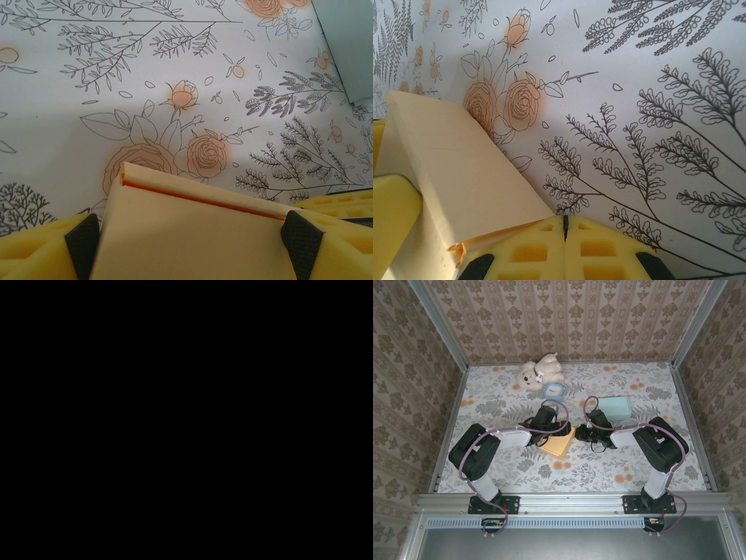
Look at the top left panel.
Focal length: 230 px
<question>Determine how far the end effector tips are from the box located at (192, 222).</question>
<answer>0.011m</answer>
